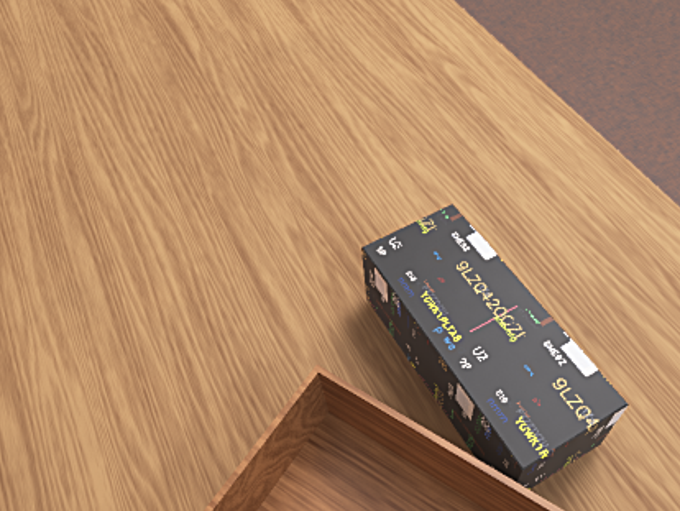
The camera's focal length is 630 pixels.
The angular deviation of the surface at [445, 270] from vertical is 90°.
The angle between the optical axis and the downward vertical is 37°.
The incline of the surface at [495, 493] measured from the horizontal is 90°.
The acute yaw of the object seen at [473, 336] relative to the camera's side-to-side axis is 62°.
